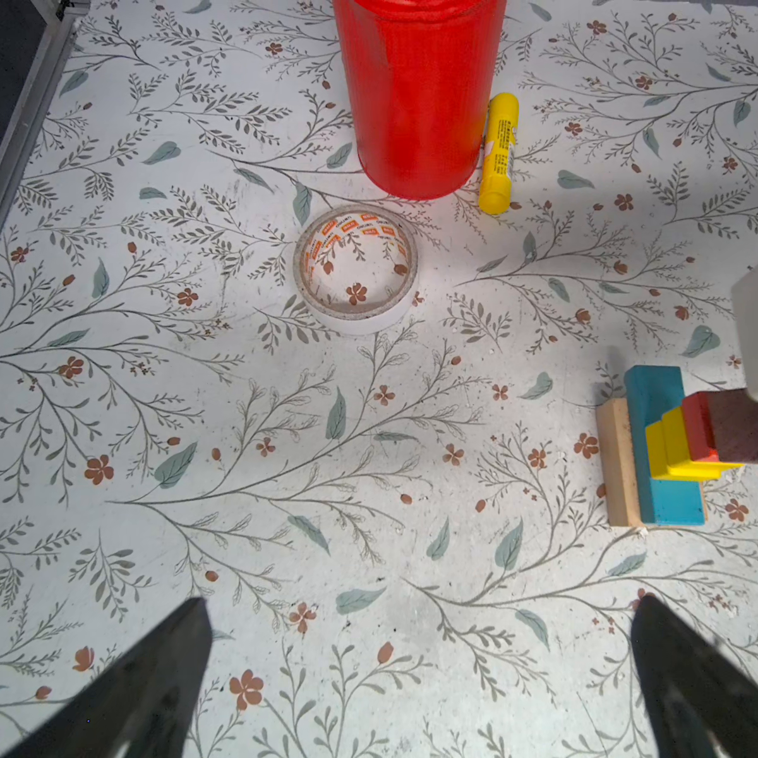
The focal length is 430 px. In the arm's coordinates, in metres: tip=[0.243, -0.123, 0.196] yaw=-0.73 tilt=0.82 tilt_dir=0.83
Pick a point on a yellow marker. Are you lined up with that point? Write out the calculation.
Yellow marker: pixel (505, 106)
Spot straight below the gripper: (410, 574)
Gap right in the image ≈ 0.078 m
Gap up in the image ≈ 0.337 m
Image right, in the arm's axes = (cos(yaw), sin(yaw)) = (cos(-0.73), sin(-0.73)) = (0.745, -0.667)
Image up, in the arm's axes = (-sin(yaw), cos(yaw)) = (0.667, 0.745)
Move = gap right × image right + gap up × image up = 0.078 × (0.745, -0.667) + 0.337 × (0.667, 0.745) = (0.283, 0.199) m
New position = tip + move = (0.243, -0.123) + (0.283, 0.199) = (0.526, 0.076) m
Length of the move = √(0.283² + 0.199²) = 0.346 m
Lined up (within 0.02 m)? 0.346 ≥ 0.02, so no
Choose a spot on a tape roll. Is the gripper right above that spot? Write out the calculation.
Tape roll: pixel (358, 254)
Spot straight below the gripper: (410, 574)
Gap right in the image ≈ -0.042 m
Gap up in the image ≈ 0.220 m
Image right, in the arm's axes = (cos(yaw), sin(yaw)) = (cos(-0.73), sin(-0.73)) = (0.745, -0.667)
Image up, in the arm's axes = (-sin(yaw), cos(yaw)) = (0.667, 0.745)
Move = gap right × image right + gap up × image up = -0.042 × (0.745, -0.667) + 0.220 × (0.667, 0.745) = (0.115, 0.192) m
New position = tip + move = (0.243, -0.123) + (0.115, 0.192) = (0.358, 0.069) m
Length of the move = √(0.115² + 0.192²) = 0.224 m
Lined up (within 0.02 m)? 0.224 ≥ 0.02, so no
